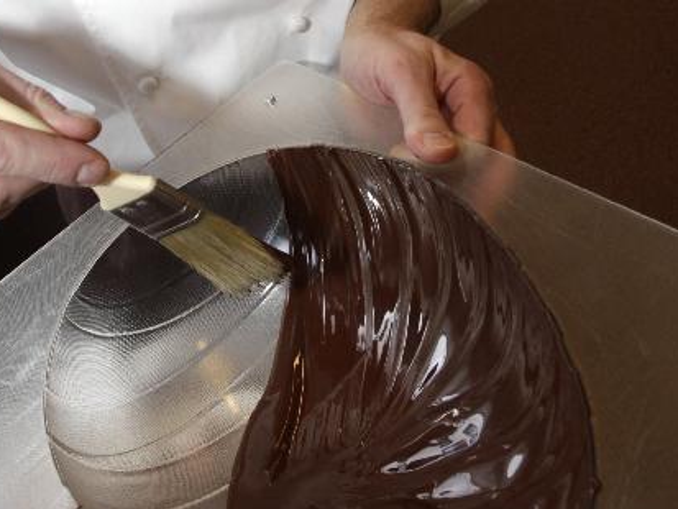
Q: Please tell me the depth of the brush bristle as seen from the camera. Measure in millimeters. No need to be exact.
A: Roughly 637 mm.
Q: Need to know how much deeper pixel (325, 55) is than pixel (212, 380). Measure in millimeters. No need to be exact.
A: About 178 mm.
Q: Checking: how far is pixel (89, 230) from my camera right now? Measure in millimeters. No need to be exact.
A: Pixel (89, 230) sits about 694 mm away.
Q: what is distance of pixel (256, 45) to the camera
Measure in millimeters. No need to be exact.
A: Maybe 783 mm.
